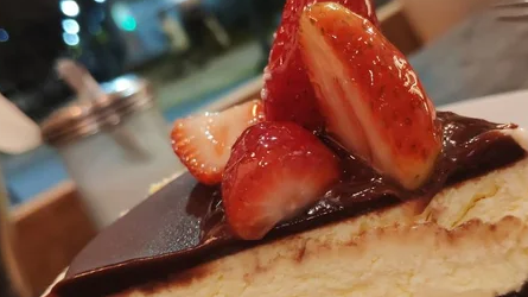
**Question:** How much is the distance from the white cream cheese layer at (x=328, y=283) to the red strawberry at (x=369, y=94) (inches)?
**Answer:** 1.7 inches

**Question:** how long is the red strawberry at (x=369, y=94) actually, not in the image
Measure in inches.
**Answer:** 1.5 inches

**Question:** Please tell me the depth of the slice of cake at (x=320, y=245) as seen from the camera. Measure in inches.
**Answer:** 7.7 inches

